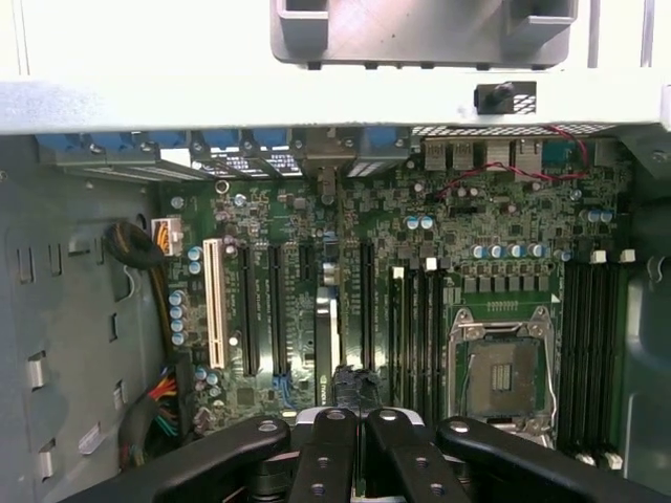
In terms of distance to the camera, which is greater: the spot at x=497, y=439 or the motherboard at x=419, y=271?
motherboard at x=419, y=271
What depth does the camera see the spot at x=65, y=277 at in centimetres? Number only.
18.3
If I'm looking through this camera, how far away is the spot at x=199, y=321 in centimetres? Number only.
28.3
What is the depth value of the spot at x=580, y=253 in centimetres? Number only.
28.1
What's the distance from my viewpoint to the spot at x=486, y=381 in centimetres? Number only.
29.3
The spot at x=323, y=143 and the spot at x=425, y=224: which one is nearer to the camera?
spot at x=323, y=143
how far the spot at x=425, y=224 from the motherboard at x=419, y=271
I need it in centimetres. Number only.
3.3
